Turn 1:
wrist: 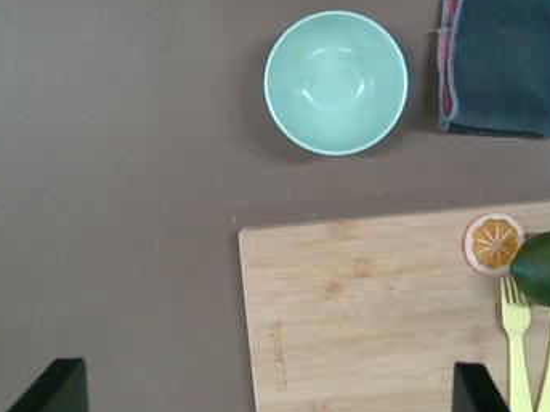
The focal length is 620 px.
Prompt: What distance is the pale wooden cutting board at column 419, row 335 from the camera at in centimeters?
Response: 58.5

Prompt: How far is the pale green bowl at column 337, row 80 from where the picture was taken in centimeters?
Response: 54.8

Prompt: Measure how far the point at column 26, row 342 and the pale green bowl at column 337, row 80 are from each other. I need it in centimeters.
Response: 38.2

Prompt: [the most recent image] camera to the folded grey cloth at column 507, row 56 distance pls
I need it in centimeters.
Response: 53.5

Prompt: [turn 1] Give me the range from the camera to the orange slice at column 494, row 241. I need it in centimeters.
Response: 56.4

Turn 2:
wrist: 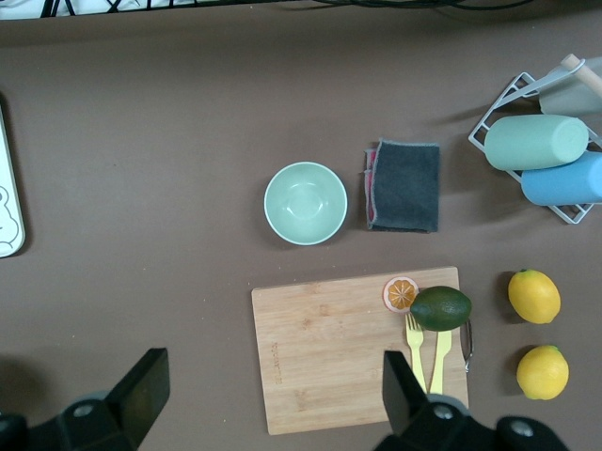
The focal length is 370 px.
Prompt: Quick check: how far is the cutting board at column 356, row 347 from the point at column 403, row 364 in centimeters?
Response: 47.0

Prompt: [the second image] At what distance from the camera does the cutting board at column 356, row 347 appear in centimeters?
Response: 57.9

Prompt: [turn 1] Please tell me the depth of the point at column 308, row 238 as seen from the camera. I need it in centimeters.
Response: 57.4

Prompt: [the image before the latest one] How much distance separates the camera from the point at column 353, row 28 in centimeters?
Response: 51.4

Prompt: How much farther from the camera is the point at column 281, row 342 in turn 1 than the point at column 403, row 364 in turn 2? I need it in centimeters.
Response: 45.8

